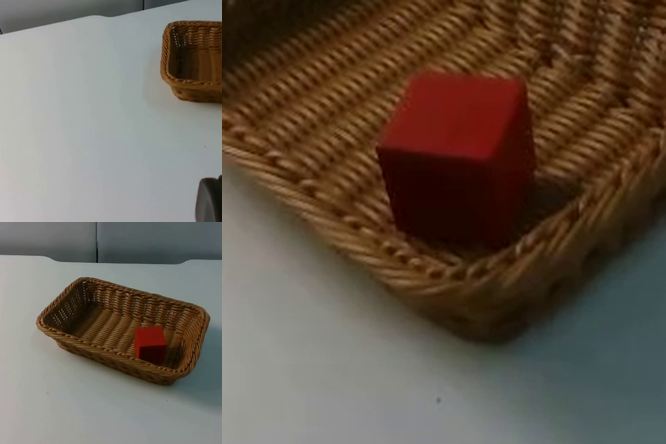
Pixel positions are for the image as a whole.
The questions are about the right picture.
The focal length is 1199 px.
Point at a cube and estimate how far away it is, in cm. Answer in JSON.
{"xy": [458, 156], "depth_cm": 47.2}
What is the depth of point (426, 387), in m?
0.47
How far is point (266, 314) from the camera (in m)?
0.50
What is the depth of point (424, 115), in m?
0.49
